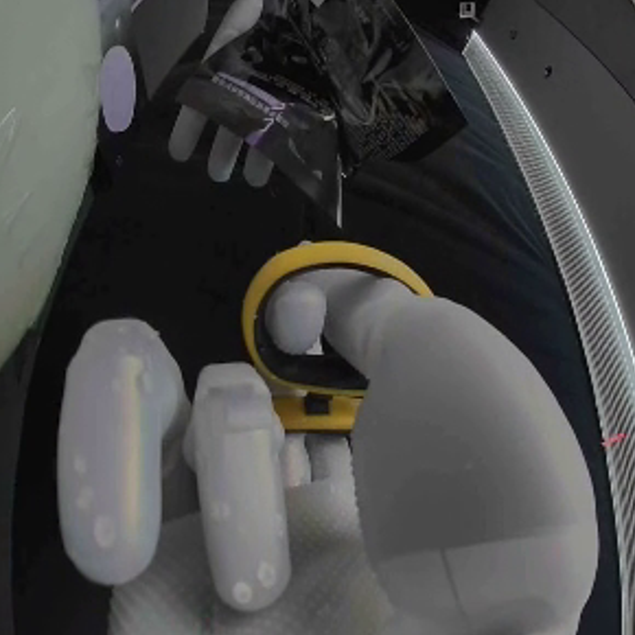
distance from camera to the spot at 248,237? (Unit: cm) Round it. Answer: 72 centimeters
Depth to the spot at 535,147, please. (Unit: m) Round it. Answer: 1.42 meters
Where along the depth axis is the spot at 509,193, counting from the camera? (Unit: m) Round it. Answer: 1.33 meters
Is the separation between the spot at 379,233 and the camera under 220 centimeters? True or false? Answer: true
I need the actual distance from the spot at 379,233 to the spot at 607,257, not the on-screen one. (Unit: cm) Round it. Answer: 116 centimeters
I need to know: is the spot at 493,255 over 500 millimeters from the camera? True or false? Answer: true
